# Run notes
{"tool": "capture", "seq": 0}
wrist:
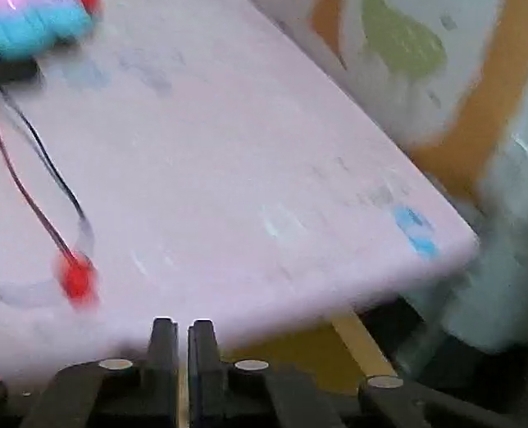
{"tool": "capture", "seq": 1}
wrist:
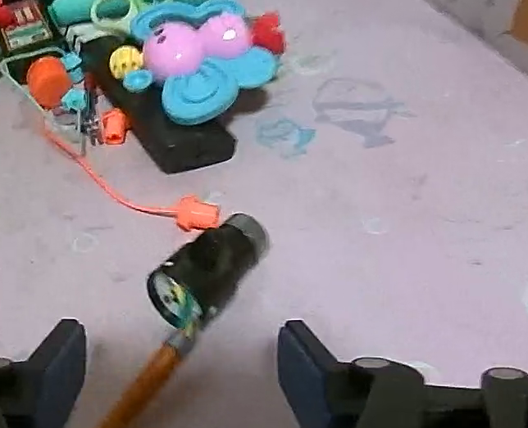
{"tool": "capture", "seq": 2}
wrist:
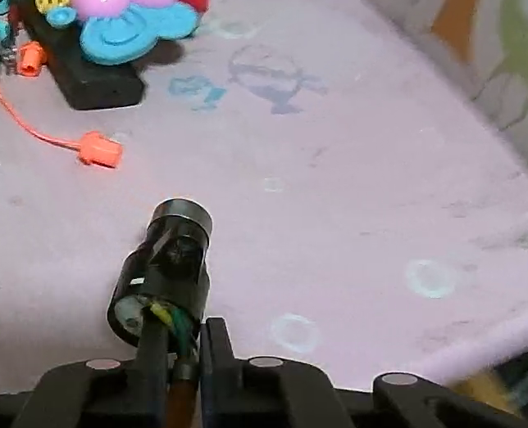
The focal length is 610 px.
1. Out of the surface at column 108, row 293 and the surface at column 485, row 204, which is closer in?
The surface at column 108, row 293
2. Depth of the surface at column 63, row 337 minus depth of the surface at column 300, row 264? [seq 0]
Approximately -5.3 centimetres
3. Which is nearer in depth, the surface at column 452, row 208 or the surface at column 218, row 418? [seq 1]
The surface at column 218, row 418
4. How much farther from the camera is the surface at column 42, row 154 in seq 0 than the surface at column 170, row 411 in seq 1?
7.7 centimetres
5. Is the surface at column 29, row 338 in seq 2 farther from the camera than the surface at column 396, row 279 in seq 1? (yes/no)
No
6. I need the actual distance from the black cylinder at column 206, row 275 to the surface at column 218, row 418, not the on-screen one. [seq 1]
Approximately 4.7 centimetres
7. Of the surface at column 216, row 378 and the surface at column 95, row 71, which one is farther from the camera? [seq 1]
The surface at column 95, row 71
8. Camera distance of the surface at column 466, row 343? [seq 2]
Approximately 21.6 centimetres
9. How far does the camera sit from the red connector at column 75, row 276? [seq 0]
Approximately 21.9 centimetres
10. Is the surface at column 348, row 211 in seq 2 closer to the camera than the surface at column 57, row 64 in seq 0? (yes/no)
Yes
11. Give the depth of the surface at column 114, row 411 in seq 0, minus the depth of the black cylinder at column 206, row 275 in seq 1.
-11.2 centimetres
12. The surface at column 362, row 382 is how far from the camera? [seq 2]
Approximately 19.7 centimetres
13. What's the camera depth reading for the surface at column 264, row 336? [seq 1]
Approximately 20.8 centimetres
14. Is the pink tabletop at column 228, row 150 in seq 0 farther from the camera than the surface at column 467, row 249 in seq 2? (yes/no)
Yes
